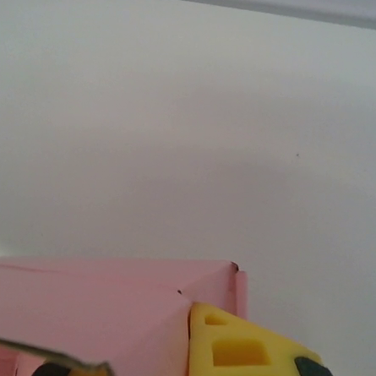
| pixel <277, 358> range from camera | 2.5 in |
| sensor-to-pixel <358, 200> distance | 9.3 in |
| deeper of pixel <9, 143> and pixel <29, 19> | pixel <29, 19> |
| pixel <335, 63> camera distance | 12.0 in |
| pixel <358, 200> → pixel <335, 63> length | 5.6 in |
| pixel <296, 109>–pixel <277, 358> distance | 10.0 in |
